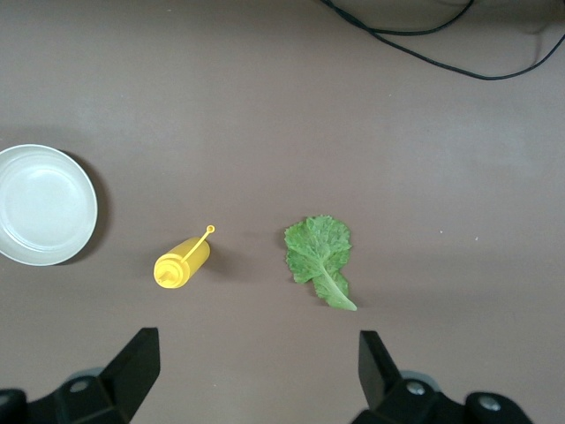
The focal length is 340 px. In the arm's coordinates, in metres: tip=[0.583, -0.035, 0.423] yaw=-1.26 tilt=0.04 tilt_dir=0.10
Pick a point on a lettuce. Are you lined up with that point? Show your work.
Lettuce: pixel (320, 258)
Spot straight below the gripper: (274, 228)
Gap right in the image ≈ 0.075 m
Gap up in the image ≈ -0.047 m
Image right, in the arm's axes = (cos(yaw), sin(yaw)) = (cos(-1.26), sin(-1.26)) = (0.306, -0.952)
Image up, in the arm's axes = (-sin(yaw), cos(yaw)) = (0.952, 0.306)
Move = gap right * image right + gap up * image up = 0.075 * (0.306, -0.952) + (-0.047) * (0.952, 0.306) = (-0.022, -0.086) m
Goal = tip + move = (0.583, -0.035) + (-0.022, -0.086) = (0.561, -0.121) m
Distance to move = sqrt((-0.022)^2 + (-0.086)^2) = 0.089 m
Lined up (within 0.02 m)? 0.089 >= 0.02, so no
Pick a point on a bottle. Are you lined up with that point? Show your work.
Bottle: pixel (181, 261)
Spot straight below the gripper: (274, 228)
Gap right in the image ≈ -0.120 m
Gap up in the image ≈ -0.023 m
Image right, in the arm's axes = (cos(yaw), sin(yaw)) = (cos(-1.26), sin(-1.26)) = (0.306, -0.952)
Image up, in the arm's axes = (-sin(yaw), cos(yaw)) = (0.952, 0.306)
Move = gap right * image right + gap up * image up = -0.120 * (0.306, -0.952) + (-0.023) * (0.952, 0.306) = (-0.059, 0.107) m
Goal = tip + move = (0.583, -0.035) + (-0.059, 0.107) = (0.524, 0.072) m
Distance to move = sqrt((-0.059)^2 + 0.107^2) = 0.122 m
Lined up (within 0.02 m)? 0.122 >= 0.02, so no
